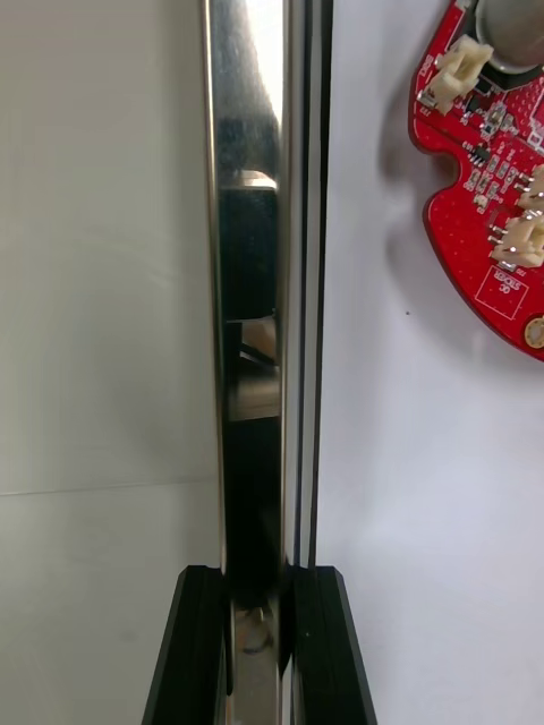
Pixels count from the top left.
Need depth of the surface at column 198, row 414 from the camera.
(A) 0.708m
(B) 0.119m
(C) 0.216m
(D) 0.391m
B

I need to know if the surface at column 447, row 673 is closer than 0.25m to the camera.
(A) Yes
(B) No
A

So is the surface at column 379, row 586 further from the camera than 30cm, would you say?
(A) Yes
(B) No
B

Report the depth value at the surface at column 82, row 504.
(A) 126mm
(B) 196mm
A

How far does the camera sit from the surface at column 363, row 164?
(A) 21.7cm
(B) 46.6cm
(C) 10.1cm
C

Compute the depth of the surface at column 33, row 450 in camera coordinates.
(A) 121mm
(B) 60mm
A

